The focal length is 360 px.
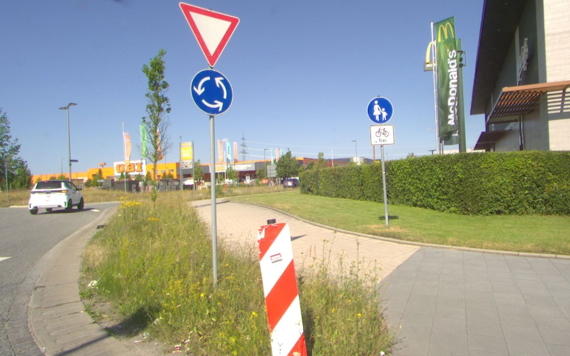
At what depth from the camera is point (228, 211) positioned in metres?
14.3

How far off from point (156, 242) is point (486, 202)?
329 inches

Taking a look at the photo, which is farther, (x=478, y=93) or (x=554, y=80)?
(x=478, y=93)

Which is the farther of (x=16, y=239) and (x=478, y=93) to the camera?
(x=478, y=93)

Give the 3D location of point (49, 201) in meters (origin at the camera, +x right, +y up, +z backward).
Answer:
(-10.15, -0.97, -16.37)

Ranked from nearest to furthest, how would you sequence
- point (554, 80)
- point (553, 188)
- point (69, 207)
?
point (553, 188) → point (554, 80) → point (69, 207)

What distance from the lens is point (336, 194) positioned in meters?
19.1

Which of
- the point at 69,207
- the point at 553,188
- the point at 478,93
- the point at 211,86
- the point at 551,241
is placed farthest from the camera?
the point at 478,93

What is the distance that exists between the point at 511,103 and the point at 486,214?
28.3ft

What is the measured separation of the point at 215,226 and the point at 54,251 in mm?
3987

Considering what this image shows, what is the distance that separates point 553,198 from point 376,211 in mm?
4972

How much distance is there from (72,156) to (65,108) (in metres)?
3.67

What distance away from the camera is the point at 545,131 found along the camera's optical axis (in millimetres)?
14146

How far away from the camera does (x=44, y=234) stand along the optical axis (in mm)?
9643

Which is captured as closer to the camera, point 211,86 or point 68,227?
point 211,86

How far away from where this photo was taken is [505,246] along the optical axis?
19.9 ft

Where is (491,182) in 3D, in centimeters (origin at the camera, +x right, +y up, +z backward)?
(553, -12, -941)

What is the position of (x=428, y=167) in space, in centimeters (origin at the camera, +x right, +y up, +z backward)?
(457, 30, -1126)

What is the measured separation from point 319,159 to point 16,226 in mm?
47347

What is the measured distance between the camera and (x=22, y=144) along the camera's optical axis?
1811 inches

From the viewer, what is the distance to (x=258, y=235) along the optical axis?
854cm

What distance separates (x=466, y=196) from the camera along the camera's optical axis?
9.88 meters

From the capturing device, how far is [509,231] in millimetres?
7332
